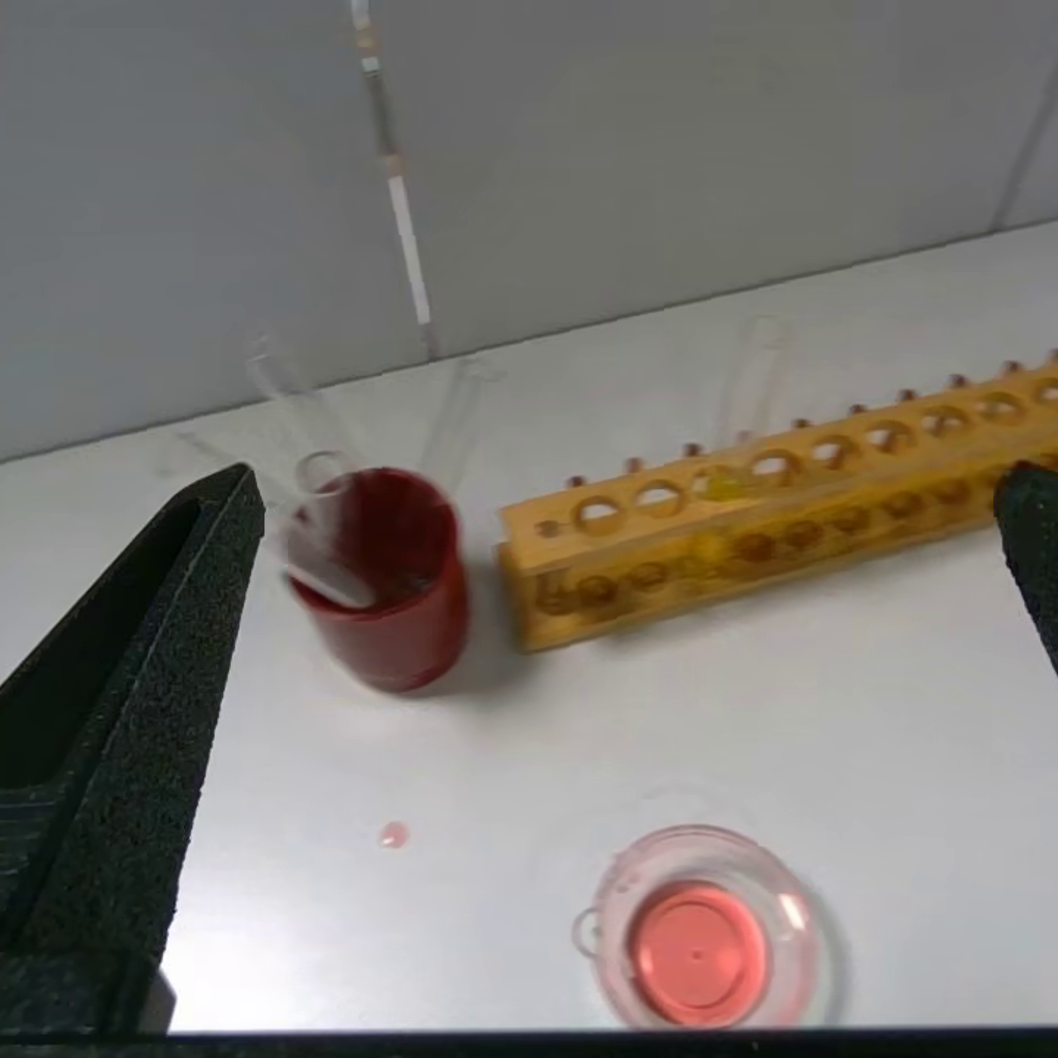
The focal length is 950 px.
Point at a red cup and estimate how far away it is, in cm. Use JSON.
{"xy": [397, 641], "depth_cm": 43.1}
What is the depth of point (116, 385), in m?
0.56
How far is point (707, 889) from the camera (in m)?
0.42
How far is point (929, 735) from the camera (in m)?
0.46
